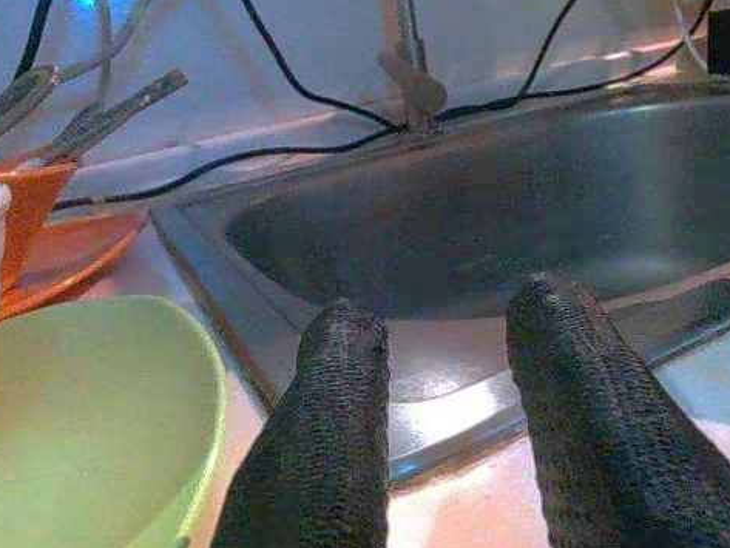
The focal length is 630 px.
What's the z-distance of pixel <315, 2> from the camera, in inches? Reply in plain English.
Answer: Pixel <315, 2> appears at a camera distance of 21.6 inches.
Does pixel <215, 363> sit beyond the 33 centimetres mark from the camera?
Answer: Nope
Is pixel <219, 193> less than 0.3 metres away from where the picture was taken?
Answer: Nope
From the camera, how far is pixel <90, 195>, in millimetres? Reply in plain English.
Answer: In this image, the depth of pixel <90, 195> is roughly 514 millimetres.
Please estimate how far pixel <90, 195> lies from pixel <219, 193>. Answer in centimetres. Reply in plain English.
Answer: Between pixel <90, 195> and pixel <219, 193>, the distance is 11.1 centimetres.
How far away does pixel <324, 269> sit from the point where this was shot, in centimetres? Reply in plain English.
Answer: Seen from the camera, pixel <324, 269> lies at a depth of 50.5 centimetres.
